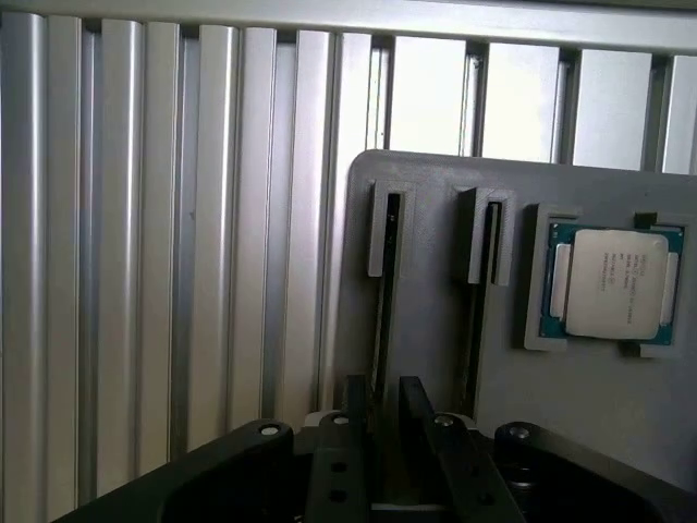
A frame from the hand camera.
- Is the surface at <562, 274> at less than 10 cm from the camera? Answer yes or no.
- No.
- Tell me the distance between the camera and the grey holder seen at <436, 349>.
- Approx. 17.8 cm.
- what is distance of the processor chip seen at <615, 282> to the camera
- Approx. 16.4 cm.
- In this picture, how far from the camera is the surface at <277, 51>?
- Approx. 18.1 cm.
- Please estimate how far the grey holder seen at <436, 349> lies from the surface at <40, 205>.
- Approx. 17.8 cm.
